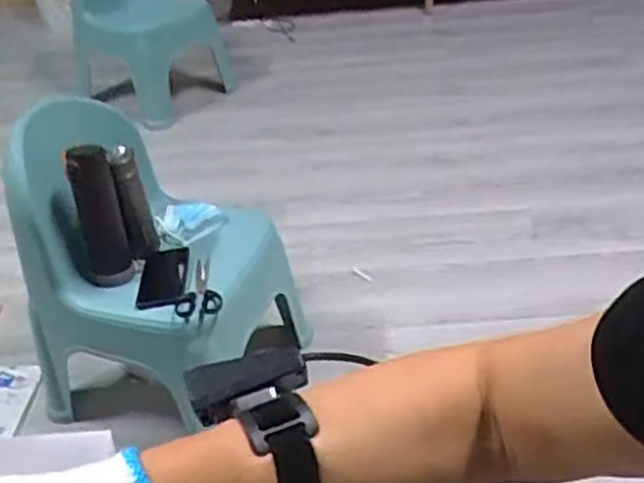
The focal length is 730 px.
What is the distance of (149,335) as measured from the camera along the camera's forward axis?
3.824ft

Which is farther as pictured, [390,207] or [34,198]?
[390,207]

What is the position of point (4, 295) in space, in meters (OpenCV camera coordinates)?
(-0.754, 0.129, 1.712)

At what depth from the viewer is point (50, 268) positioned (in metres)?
1.192

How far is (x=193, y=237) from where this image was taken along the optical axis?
1341 millimetres

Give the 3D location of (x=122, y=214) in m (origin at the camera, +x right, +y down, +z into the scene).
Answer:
(-0.339, -0.046, 1.228)

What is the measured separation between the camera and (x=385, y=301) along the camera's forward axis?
1668 mm

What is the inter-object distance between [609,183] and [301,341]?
1.060 m

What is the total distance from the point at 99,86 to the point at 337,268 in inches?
47.27

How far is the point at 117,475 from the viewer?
35.3cm

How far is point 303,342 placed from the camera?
61.87 inches

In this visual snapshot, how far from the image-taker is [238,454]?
36.9 centimetres

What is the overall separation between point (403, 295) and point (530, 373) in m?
1.320

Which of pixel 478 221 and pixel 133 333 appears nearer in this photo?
pixel 133 333

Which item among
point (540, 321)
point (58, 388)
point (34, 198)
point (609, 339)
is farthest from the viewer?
point (540, 321)

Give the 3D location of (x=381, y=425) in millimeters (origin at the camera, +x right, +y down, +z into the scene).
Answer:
(31, 95, 378)

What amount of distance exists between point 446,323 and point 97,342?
773mm

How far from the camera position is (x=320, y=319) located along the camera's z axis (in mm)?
1587

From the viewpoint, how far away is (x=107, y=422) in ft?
4.885

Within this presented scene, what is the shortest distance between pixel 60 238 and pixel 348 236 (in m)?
0.873

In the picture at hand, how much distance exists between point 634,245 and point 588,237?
13.3cm

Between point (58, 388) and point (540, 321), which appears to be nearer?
point (58, 388)

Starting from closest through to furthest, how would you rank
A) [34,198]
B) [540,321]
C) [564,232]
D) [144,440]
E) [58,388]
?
[34,198] → [58,388] → [144,440] → [540,321] → [564,232]
